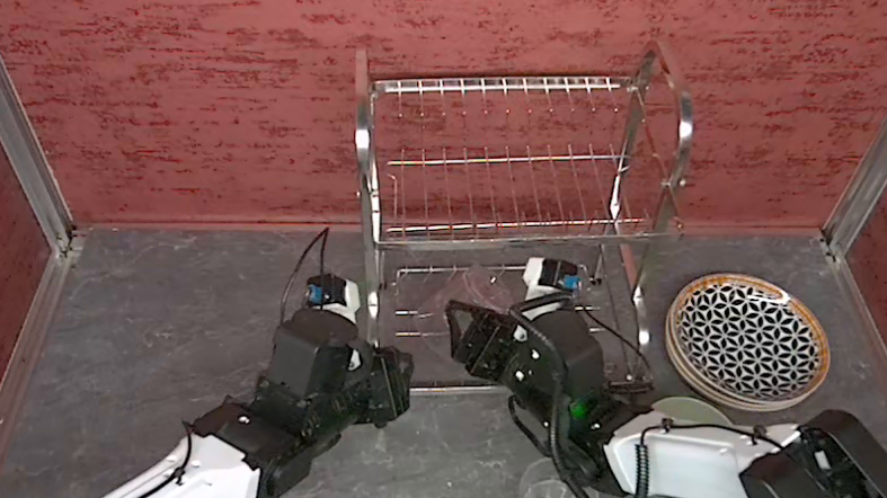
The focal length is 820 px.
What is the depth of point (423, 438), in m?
1.014
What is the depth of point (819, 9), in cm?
98.5
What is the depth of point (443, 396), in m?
1.046
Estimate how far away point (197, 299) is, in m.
1.142
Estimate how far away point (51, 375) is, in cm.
107.6
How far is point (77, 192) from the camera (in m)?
1.217
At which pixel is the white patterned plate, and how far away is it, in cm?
(725, 332), 109.0 cm
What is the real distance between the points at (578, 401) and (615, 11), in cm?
50.7
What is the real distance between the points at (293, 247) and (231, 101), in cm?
23.4
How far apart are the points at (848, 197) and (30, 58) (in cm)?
115.0
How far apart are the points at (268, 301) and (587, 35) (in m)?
0.552
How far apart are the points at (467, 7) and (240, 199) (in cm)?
46.0
